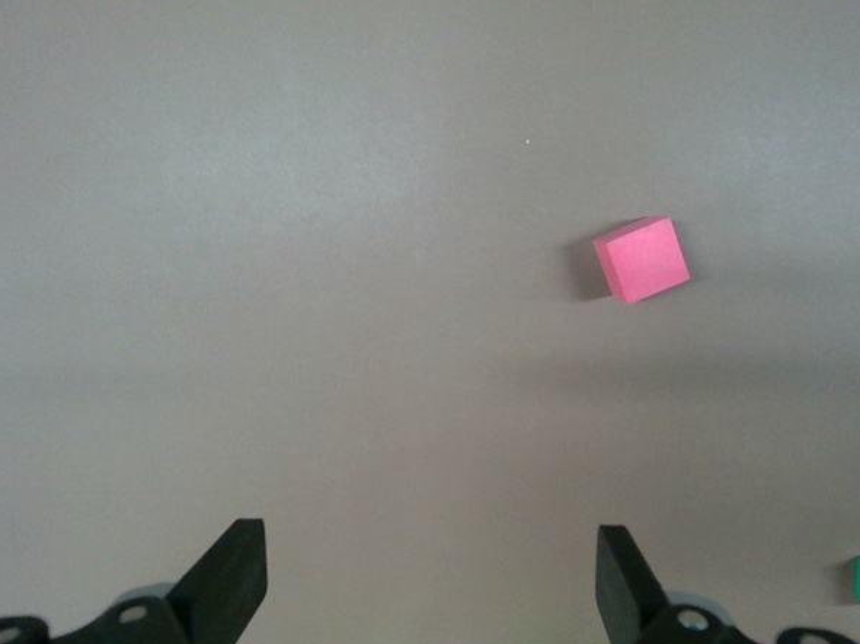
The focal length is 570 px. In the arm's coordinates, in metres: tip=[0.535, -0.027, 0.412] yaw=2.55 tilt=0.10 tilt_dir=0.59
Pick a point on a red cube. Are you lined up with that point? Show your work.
Red cube: at (640, 259)
Spot straight below the gripper: (472, 331)
Offset right in the picture: about 0.150 m
Offset up in the picture: about 0.072 m
Picture right, in the arm's axes = (cos(yaw), sin(yaw)) = (cos(2.55), sin(2.55)) = (-0.830, 0.558)
Picture up, in the arm's axes = (-sin(yaw), cos(yaw)) = (-0.558, -0.830)
Move = offset right * picture right + offset up * picture up = 0.150 * (-0.830, 0.558) + 0.072 * (-0.558, -0.830) = (-0.165, 0.024) m
New position = tip + move = (0.535, -0.027) + (-0.165, 0.024) = (0.370, -0.003) m
Length of the move = sqrt((-0.165)^2 + 0.024^2) = 0.167 m
Lined up (within 0.02 m)? 0.167 >= 0.02, so no
